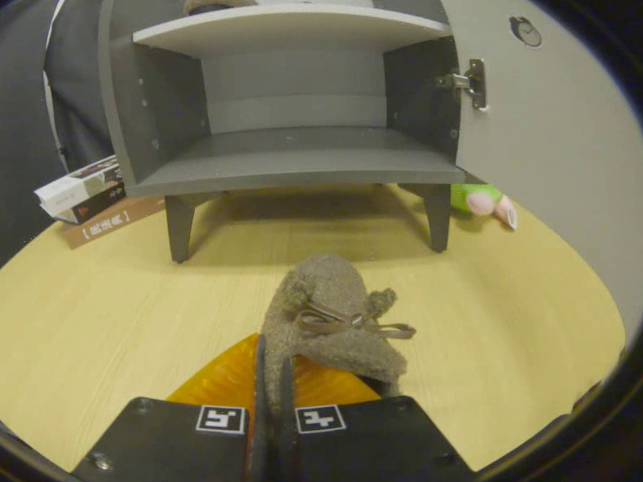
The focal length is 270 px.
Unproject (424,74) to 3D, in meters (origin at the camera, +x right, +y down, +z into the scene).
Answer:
(0.154, -0.250, 0.272)

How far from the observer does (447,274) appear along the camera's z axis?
30.4 centimetres

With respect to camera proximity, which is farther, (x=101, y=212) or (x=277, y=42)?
(x=101, y=212)

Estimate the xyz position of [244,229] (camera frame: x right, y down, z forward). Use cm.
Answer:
(-11.5, -2.0, 38.5)

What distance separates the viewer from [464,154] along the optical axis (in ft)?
0.76

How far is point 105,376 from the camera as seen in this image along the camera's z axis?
15.4cm

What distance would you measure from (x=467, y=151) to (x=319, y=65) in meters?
0.33

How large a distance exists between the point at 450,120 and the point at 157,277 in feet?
1.36

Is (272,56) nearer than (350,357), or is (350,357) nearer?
(350,357)

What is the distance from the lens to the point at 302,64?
14.96 inches

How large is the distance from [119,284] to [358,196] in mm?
419

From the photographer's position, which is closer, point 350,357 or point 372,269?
point 350,357

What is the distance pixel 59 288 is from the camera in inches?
9.24

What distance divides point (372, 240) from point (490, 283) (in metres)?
0.18

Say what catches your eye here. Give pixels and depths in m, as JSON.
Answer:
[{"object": "grey shoe cabinet", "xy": [292, 155], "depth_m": 0.277}, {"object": "small bow", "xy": [337, 319], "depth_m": 0.132}, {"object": "pale wooden floor", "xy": [81, 326], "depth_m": 0.194}]

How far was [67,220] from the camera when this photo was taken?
1.008 ft

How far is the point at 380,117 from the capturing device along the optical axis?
45.5 cm

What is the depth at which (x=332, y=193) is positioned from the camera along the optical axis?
49.2 cm
